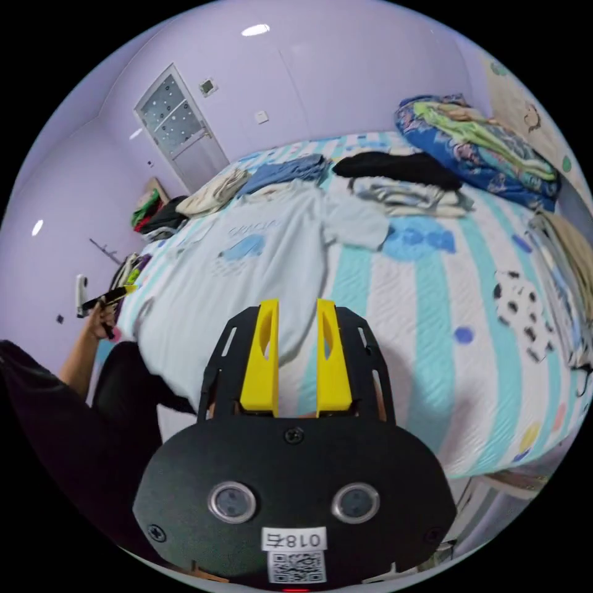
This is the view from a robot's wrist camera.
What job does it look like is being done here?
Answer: Folding clothes on a bed
which is deeper the black garment located at (x=401, y=167) or the surface at (x=212, y=174)
Answer: the surface at (x=212, y=174)
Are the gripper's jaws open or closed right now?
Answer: The gripper is open.
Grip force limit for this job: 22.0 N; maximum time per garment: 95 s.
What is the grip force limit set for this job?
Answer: 22.0 N
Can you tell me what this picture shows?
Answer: A fisheye view over a black and yellow gripper shows a pale T-shirt spread on a striped bed, with folded clothes and bedding around it and a person's arm at the left.
Need the farther of the surface at (x=262, y=266) and the surface at (x=379, y=334) from the camera.
Answer: the surface at (x=262, y=266)
